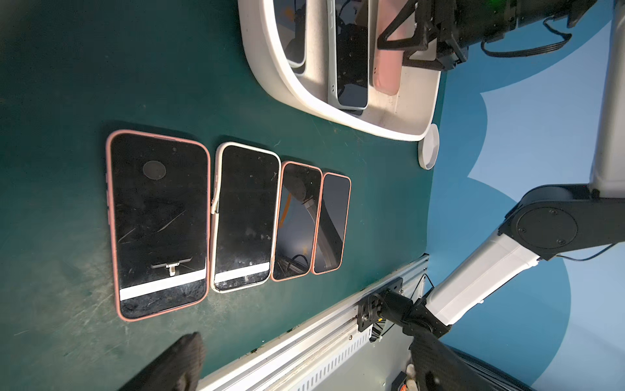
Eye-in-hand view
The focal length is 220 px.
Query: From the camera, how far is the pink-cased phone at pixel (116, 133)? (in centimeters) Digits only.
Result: 16.4
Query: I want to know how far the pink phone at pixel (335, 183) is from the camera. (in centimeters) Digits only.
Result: 34.7
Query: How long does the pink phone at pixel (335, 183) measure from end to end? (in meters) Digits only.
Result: 0.152
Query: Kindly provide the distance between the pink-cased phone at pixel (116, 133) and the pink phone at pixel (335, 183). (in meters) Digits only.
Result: 0.262
